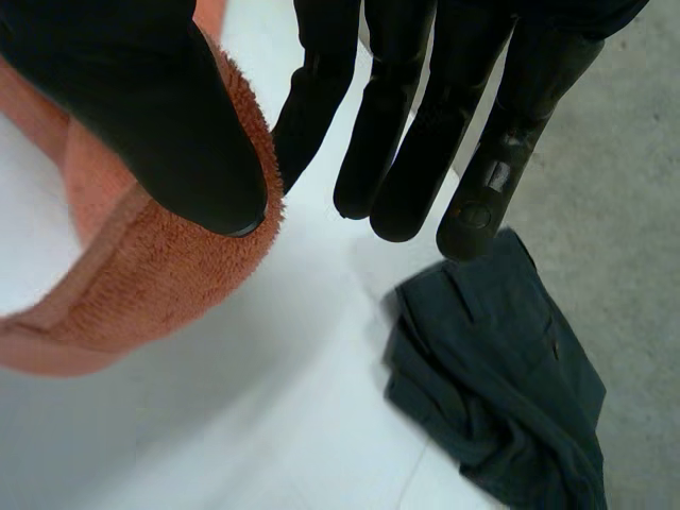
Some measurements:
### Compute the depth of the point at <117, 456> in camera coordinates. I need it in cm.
It's roughly 18.1cm from the lens.

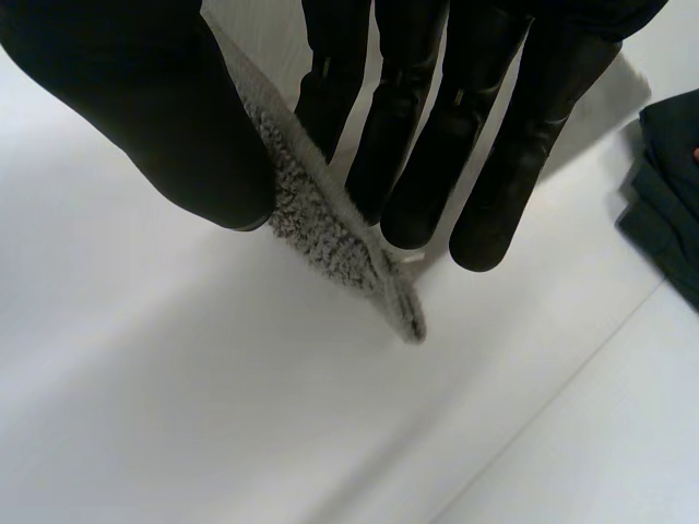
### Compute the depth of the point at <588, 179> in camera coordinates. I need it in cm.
It's roughly 29.5cm from the lens.

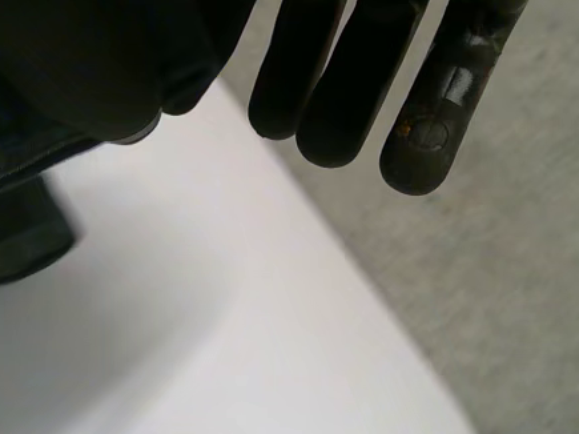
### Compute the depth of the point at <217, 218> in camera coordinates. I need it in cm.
It's roughly 38.0cm from the lens.

